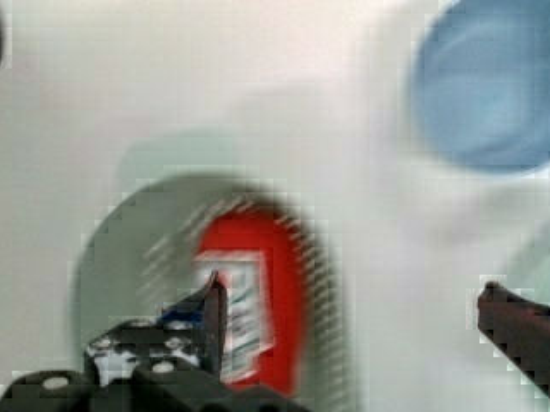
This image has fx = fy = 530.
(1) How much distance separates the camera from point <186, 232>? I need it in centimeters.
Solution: Looks like 34.2 cm.
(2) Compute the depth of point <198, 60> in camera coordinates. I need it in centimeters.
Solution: Roughly 35.4 cm from the viewpoint.
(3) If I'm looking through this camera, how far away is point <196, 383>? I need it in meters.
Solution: Maybe 0.096 m.
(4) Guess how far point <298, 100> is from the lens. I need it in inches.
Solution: About 14.3 in from the camera.
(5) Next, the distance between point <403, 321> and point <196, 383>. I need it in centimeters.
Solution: ~30.6 cm
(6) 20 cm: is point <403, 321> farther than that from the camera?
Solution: yes
